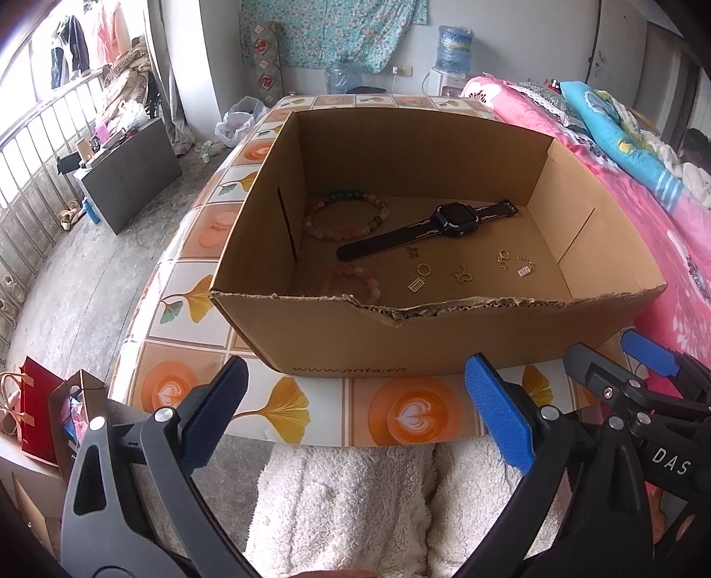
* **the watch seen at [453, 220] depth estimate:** 0.268 m
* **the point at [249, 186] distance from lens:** 0.335 m
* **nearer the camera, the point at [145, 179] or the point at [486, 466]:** the point at [486, 466]
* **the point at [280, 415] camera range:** 0.175 m
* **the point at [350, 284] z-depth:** 0.238 m
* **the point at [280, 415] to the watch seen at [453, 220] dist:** 0.243 m
